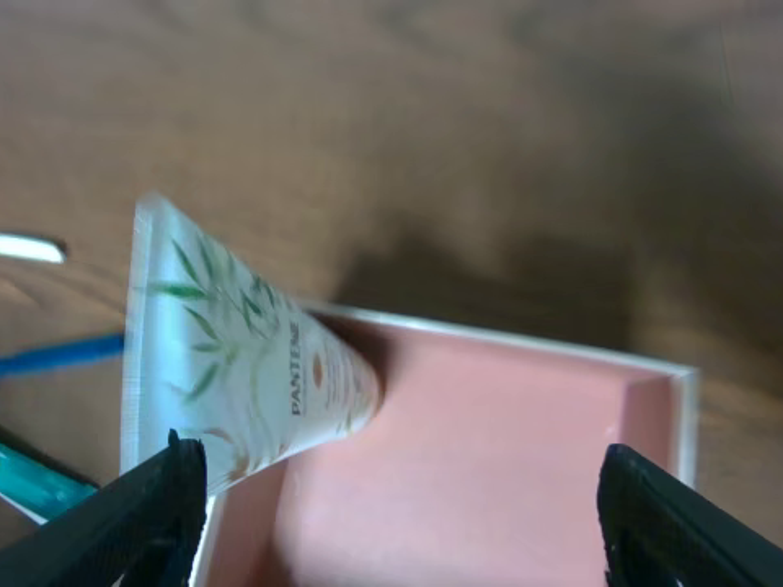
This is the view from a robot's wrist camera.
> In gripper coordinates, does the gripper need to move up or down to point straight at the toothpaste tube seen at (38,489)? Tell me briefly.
Shift down.
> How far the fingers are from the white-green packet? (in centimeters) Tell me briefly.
6.7 cm.
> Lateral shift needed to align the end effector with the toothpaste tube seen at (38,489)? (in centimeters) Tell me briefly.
Close to 22.0 cm to the left.
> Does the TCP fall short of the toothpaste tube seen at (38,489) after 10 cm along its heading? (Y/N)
Y
